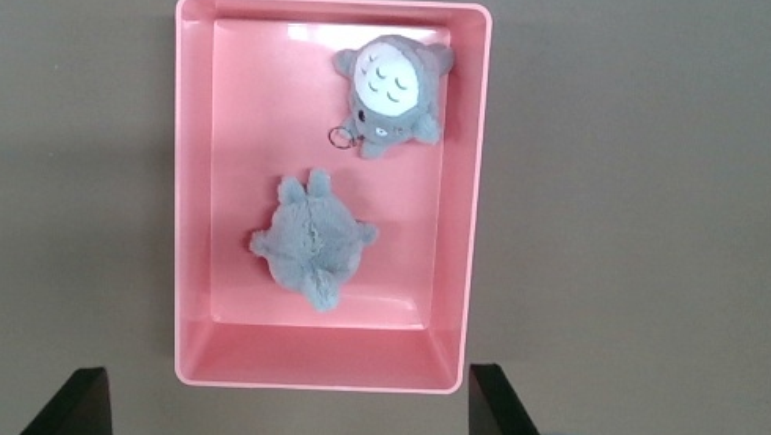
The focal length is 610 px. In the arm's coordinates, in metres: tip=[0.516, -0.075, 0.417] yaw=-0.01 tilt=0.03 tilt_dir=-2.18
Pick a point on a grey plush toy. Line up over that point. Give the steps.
Grey plush toy: pixel (313, 245)
Where the gripper would land: (321, 154)
Offset right in the image ≈ -0.006 m
Offset up in the image ≈ -0.067 m
Image right, in the arm's axes = (cos(yaw), sin(yaw)) = (cos(-0.01), sin(-0.01)) = (1.000, -0.010)
Image up, in the arm's axes = (-sin(yaw), cos(yaw)) = (0.010, 1.000)
Move = offset right × image right + offset up × image up = -0.006 × (1.000, -0.010) + (-0.067) × (0.010, 1.000) = (-0.007, -0.067) m
Target = tip + move = (0.516, -0.075) + (-0.007, -0.067) = (0.509, -0.142) m
Distance to move = √((-0.007)² + (-0.067)²) = 0.067 m
Lined up already (within 0.02 m)? 0.067 ≥ 0.02, so no
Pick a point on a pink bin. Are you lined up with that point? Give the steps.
Pink bin: pixel (260, 95)
Where the gripper would land: (321, 154)
Offset right in the image ≈ -0.056 m
Offset up in the image ≈ 0.057 m
Image right, in the arm's axes = (cos(yaw), sin(yaw)) = (cos(-0.01), sin(-0.01)) = (1.000, -0.010)
Image up, in the arm's axes = (-sin(yaw), cos(yaw)) = (0.010, 1.000)
Move = offset right × image right + offset up × image up = -0.056 × (1.000, -0.010) + 0.057 × (0.010, 1.000) = (-0.055, 0.058) m
Target = tip + move = (0.516, -0.075) + (-0.055, 0.058) = (0.461, -0.017) m
Distance to move = √((-0.055)² + 0.058²) = 0.080 m
Lined up (within 0.02 m)? 0.080 ≥ 0.02, so no
